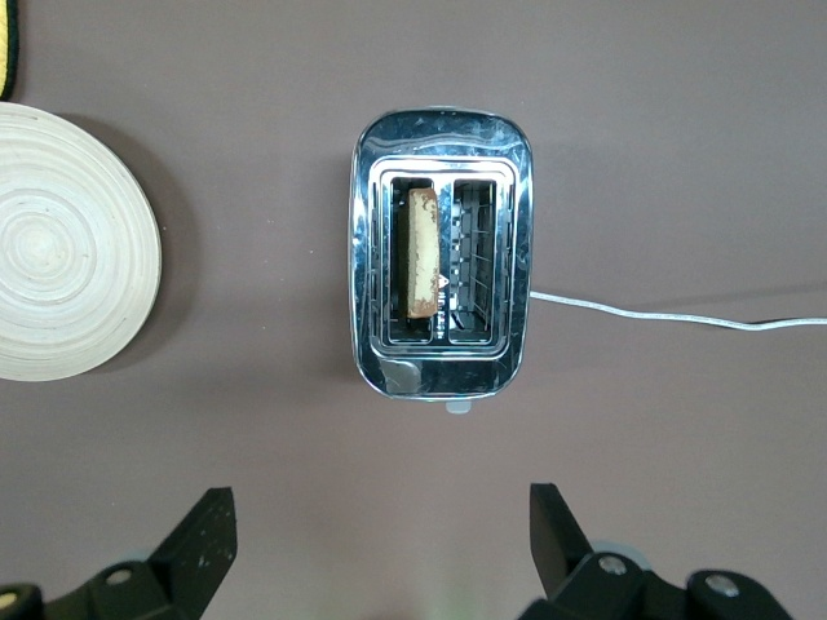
<question>Which one is closer to the lens, the toaster or the plate, in this image? Tell me briefly.</question>
<answer>The toaster, by the look of it.</answer>
<question>The toaster width? Roughly is fine. Tell me briefly.</question>
<answer>15 centimeters or so.</answer>
<question>Find the real distance, not the image one, between the toaster near column 438, row 252 and the plate near column 71, row 244. Roughly is fine. Tell me briefly.</question>
<answer>Best guess: 45 centimeters.</answer>
<question>What's your best estimate of how long the toaster is? Roughly is fine. Tell me briefly.</question>
<answer>Best guess, 24 centimeters.</answer>
